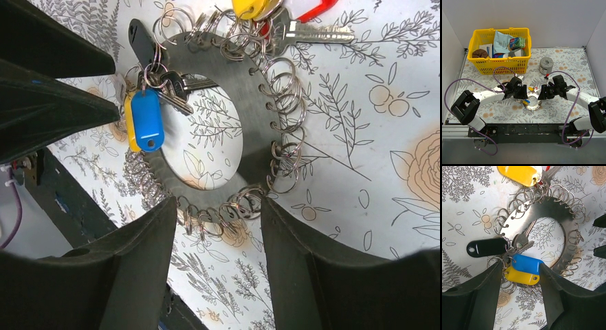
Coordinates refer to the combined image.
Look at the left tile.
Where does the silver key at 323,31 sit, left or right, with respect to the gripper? right
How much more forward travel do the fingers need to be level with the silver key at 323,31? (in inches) 2.3
